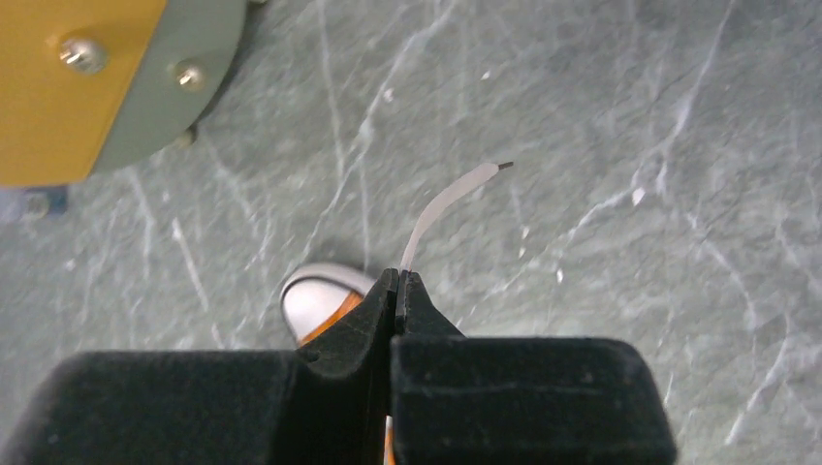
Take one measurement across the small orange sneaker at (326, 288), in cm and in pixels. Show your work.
Physical size ≈ 6.5 cm
Edges: (286, 319), (352, 268)
Size in pixels = √((352 - 286)² + (319 - 268)²) = 83 px
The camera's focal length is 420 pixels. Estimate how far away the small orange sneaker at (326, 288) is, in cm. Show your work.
Distance from the camera = focal length × physical size / size in pixels = 420 × 6.5 / 83 = 32.9 cm
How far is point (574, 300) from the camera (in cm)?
30.3
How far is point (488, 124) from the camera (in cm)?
30.7
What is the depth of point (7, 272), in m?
0.530
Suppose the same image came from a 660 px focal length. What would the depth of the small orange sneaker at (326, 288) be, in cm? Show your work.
Distance from the camera = focal length × physical size / size in pixels = 660 × 6.5 / 83 = 51.7 cm
